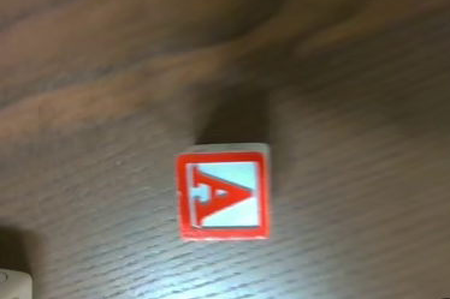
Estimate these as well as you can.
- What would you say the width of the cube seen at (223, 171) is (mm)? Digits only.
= 29
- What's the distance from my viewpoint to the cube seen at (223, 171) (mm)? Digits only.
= 126
